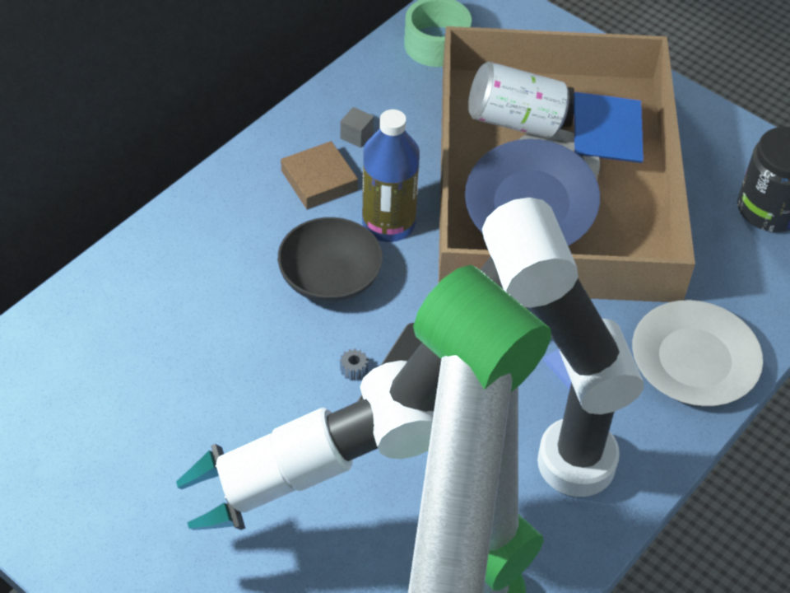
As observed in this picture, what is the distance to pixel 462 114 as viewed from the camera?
1.927 metres

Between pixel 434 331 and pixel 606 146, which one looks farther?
pixel 606 146

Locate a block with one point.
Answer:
(356, 127)

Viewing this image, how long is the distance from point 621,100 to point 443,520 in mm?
975

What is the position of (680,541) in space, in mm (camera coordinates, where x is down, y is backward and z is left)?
(402, -2339, -469)

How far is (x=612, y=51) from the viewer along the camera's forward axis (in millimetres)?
1945

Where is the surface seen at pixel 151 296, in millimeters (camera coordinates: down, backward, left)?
(-1, -1722, 295)

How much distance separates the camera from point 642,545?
5.033 feet

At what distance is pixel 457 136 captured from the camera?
1.901 meters

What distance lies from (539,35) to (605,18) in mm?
1266

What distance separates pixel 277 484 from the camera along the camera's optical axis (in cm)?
140.4

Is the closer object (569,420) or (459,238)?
(569,420)

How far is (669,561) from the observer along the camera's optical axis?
231.6cm

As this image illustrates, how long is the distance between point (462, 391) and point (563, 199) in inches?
30.86

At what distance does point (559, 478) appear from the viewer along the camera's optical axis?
60.93 inches

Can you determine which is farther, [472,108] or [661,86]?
[661,86]

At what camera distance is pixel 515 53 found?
6.410ft

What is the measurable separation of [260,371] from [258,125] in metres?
0.403
